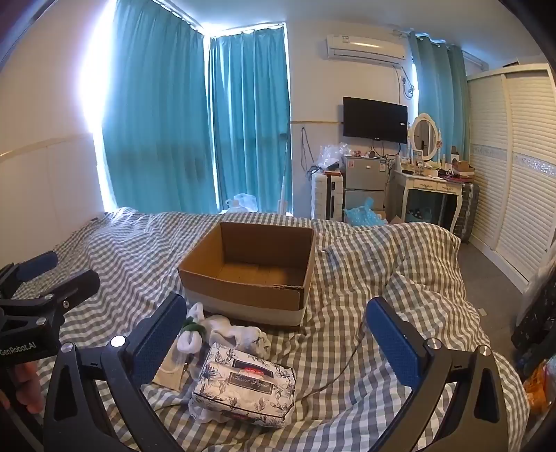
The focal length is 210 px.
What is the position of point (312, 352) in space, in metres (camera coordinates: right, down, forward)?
(0.054, 0.194, 0.288)

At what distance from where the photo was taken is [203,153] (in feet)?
6.903

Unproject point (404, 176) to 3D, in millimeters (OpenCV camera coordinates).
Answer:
(1187, -471, 1736)

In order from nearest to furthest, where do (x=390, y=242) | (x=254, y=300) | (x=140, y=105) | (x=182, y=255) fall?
(x=254, y=300)
(x=390, y=242)
(x=182, y=255)
(x=140, y=105)

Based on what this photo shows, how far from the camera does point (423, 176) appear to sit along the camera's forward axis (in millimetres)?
1671

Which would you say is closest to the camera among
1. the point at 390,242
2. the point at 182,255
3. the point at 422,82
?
the point at 390,242

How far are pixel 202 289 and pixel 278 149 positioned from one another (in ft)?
7.103

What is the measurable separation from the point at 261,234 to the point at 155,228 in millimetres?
449

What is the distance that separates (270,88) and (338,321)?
235.9 cm

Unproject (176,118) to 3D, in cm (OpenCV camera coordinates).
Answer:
(-88.7, -95.7, 157.7)

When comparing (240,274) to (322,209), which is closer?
(240,274)

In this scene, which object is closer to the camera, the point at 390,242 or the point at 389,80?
the point at 390,242

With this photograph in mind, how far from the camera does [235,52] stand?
1.829m

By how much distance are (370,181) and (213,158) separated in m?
1.695

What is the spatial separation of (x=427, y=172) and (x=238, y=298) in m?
2.208

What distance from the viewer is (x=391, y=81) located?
1.659 meters

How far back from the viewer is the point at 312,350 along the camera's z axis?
0.292 metres

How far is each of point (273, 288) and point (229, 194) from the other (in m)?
2.316

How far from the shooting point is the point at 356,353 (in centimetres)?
26.6

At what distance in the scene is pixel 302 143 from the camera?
2.135m

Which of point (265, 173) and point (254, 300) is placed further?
point (265, 173)

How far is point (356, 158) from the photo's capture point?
1771 mm

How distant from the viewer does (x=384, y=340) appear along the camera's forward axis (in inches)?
3.30
